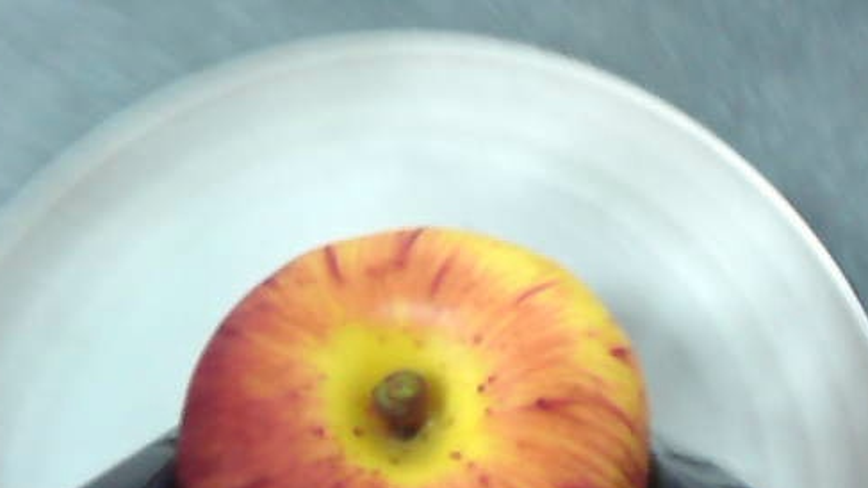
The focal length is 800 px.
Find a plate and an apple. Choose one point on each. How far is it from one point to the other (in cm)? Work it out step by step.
Plate: at (49, 364), depth ≈ 19.9 cm
Apple: at (412, 451), depth ≈ 9.9 cm
Offset in the image plane ≈ 9.0 cm
Depth offset = 19.9 - 9.9 = 10.0 cm
Straight-line distance = sqrt(offset in the image plane^2 + depth offset^2) = sqrt(9.0^2 + 10.0^2) = 13.5 cm
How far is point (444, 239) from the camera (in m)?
0.119
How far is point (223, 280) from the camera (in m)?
0.201
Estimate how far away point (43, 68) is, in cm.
23.3
